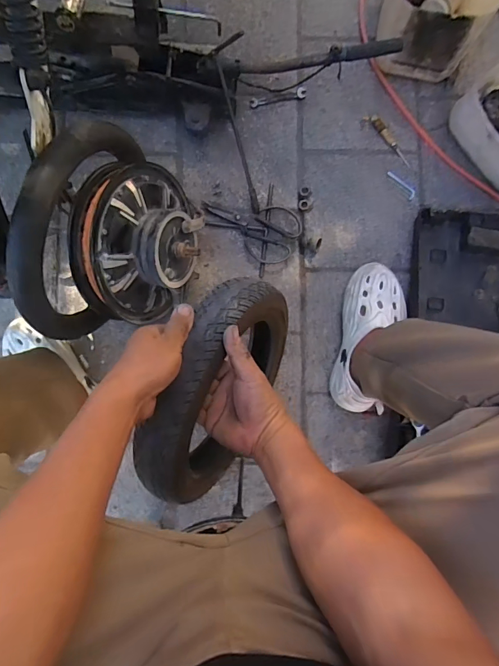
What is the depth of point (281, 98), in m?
0.886
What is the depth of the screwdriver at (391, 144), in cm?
87.6
